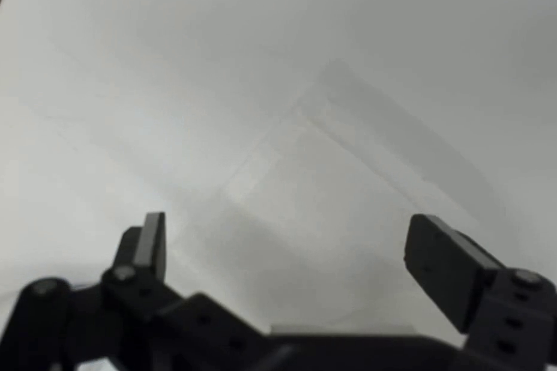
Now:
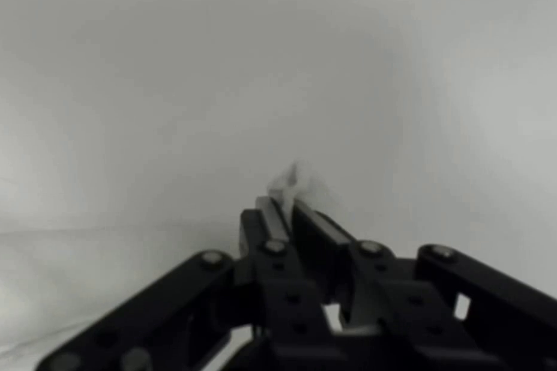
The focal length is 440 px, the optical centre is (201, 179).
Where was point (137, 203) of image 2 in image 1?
[440, 54]
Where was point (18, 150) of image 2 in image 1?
[290, 12]
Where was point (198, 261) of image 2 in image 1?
on the gripper
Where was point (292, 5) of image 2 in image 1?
out of view
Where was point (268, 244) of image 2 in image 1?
on the gripper
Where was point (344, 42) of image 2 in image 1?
out of view
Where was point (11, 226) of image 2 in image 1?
[287, 104]
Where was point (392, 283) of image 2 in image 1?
on the gripper
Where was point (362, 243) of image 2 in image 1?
on the gripper
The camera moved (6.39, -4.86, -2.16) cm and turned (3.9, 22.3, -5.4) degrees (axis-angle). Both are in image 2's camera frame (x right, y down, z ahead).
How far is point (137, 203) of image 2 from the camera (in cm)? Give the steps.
In image 1: (440, 54)
Lens distortion: small
Corrected for the turn = (440, 54) rotated by (-3.9, -22.3, 5.4) degrees = (255, 111)
Disparity in x = 255 - 137 = 118 px
Pixels from centre = 255 - 201 = 54 px
Depth = (focal length × move right - pixels from centre × move ahead) / disparity = (440 × 6.39 - 54 × (-2.16)) / 118 = (2811.6 - (-116.64)) / 118 = 2928.24 / 118 = 24.8 cm
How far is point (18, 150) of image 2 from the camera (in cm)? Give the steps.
In image 1: (290, 12)
Lens distortion: small
Corrected for the turn = (290, 12) rotated by (-3.9, -22.3, 5.4) degrees = (130, 48)
Disparity in x = 130 - 18 = 112 px
Pixels from centre = 130 - 201 = -71 px
Depth = (focal length × move right - pixels from centre × move ahead) / disparity = (440 × 6.39 - (-71) × (-2.16)) / 112 = (2811.6 - 153.36) / 112 = 2658.24 / 112 = 23.7 cm
